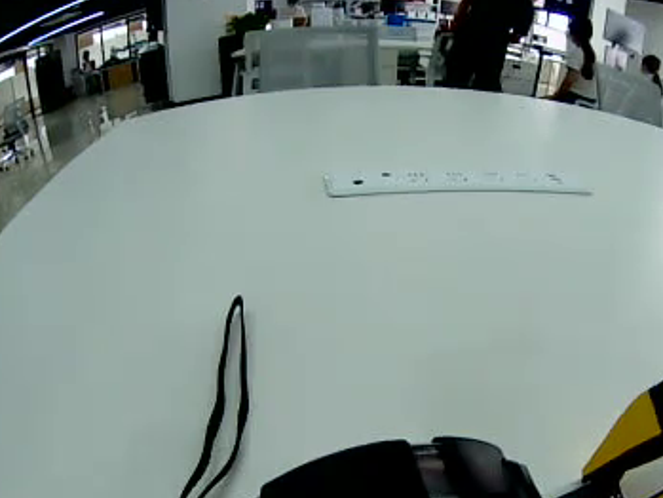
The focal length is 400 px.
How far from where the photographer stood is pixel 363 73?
144.8cm

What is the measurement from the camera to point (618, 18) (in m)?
3.040

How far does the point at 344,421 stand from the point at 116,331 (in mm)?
164

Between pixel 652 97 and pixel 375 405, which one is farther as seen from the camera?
pixel 652 97

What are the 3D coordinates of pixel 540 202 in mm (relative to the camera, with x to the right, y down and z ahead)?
(206, -55, 365)

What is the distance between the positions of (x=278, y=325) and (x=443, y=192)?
223mm

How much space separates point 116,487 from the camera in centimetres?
14.4

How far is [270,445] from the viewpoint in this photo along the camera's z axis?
16.3 cm

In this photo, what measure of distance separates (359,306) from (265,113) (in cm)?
54.9

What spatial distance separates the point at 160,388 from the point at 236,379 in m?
0.044

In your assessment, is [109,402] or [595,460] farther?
[109,402]

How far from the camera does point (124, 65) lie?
4.738 m

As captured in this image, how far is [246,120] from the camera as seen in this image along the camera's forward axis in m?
0.653

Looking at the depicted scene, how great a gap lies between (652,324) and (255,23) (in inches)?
139.40

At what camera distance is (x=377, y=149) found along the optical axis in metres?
0.485

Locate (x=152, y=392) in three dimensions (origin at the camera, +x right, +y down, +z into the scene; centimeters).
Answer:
(-9.9, 7.0, 19.1)

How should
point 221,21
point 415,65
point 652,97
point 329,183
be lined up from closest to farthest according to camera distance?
1. point 329,183
2. point 652,97
3. point 415,65
4. point 221,21

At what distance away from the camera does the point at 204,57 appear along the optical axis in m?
4.624

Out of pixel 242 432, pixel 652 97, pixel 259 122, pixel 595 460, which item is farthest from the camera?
pixel 652 97

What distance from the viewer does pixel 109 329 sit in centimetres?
23.6

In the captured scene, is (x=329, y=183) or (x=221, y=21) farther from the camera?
(x=221, y=21)

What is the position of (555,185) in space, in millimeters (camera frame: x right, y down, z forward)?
(248, -83, 404)

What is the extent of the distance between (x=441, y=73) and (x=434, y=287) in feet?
9.651
